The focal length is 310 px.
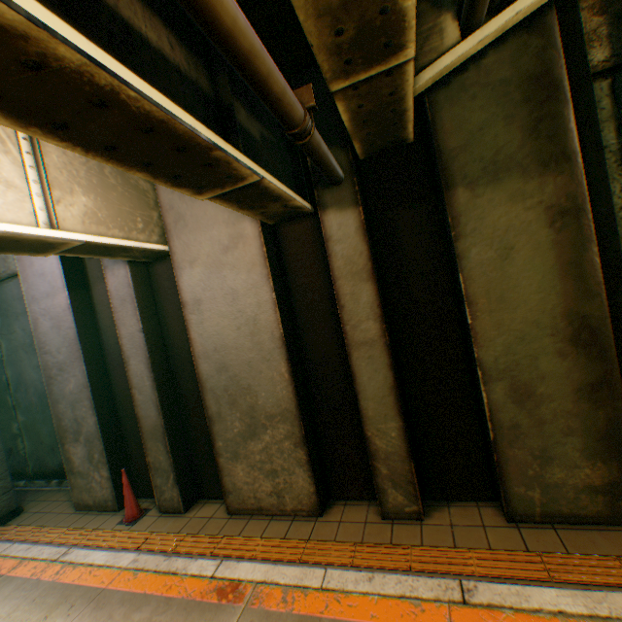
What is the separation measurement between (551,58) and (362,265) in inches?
107

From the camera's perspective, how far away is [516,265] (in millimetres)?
3318

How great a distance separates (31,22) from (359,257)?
3.16m

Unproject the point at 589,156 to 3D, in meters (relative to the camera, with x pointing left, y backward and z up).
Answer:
(-3.09, -3.45, 1.71)

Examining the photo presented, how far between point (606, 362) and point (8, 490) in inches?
390

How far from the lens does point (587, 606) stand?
2.58 m

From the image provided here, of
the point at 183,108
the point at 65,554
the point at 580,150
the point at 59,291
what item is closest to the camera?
the point at 183,108

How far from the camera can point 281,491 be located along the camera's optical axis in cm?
448

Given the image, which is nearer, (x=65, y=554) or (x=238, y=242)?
(x=238, y=242)

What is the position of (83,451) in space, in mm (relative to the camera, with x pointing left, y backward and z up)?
(4136, -5645, -2549)

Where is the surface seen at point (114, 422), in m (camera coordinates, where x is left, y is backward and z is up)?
(3.61, -5.70, -2.04)

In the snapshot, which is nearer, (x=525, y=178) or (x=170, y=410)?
(x=525, y=178)

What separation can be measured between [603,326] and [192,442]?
19.2ft

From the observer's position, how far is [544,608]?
263cm

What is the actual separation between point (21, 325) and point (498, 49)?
987 cm

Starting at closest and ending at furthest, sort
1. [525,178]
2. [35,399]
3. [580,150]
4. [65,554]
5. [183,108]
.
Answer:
[183,108] → [525,178] → [580,150] → [65,554] → [35,399]

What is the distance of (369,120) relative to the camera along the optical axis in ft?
10.3

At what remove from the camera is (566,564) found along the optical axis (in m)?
2.96

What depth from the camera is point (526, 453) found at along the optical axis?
3.46 meters

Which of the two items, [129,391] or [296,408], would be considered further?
[129,391]

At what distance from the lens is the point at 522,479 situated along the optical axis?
3.50 m

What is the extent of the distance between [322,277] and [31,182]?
337cm

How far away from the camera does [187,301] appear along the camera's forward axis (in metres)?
4.66
